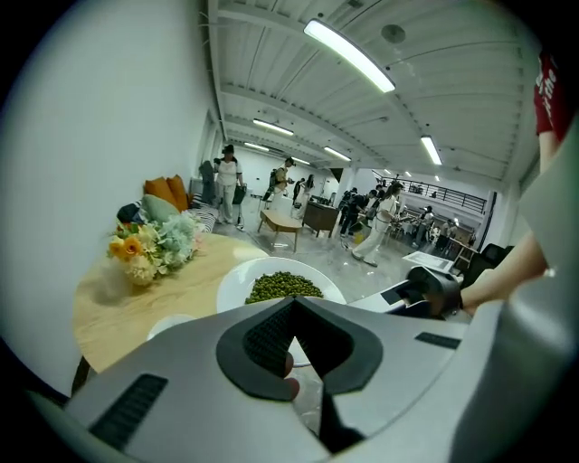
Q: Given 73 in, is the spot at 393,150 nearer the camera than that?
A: No.
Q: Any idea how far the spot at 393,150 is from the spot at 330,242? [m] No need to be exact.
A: 3.17 m.
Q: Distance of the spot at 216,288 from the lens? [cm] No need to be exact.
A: 29 cm.
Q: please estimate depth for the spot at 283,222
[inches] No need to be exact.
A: 78 in.
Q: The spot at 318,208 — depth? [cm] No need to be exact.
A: 303 cm.
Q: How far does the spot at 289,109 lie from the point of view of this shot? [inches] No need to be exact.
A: 95 in.
